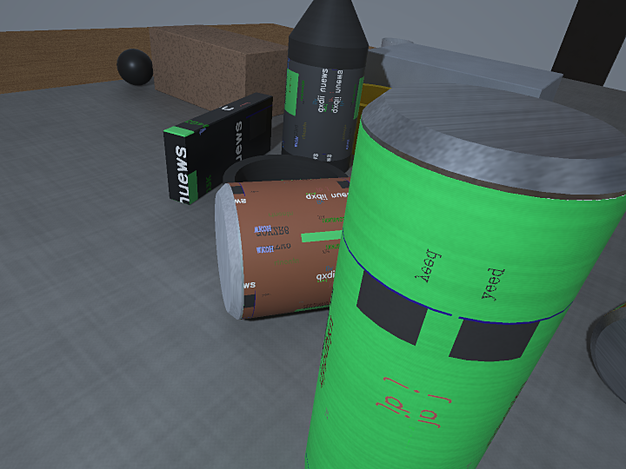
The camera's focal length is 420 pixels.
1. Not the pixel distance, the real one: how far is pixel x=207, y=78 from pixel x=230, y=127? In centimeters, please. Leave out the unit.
17
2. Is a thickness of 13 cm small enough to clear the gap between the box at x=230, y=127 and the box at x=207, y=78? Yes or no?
no
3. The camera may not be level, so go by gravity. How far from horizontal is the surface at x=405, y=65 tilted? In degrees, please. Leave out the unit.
90
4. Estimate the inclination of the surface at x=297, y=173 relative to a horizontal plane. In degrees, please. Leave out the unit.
90
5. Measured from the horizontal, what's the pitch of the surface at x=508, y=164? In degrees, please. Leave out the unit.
45
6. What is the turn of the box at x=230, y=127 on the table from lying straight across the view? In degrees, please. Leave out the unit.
67
